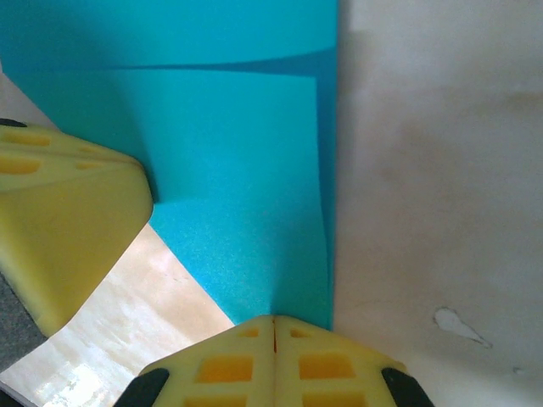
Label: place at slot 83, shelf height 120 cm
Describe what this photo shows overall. A flat, bright blue-green piece that looks like folded paper lies on a pale, worn surface with a few marks. Yellow gripper fingers with slots in them reach in from the left and bottom edges. A bit of dark grey material shows at the lower left.
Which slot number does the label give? The label gives slot 83.
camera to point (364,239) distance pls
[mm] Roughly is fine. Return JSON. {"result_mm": 70}
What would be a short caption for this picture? Yellow gripper fingers over folded turquoise paper
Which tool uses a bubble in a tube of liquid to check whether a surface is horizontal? A spirit level
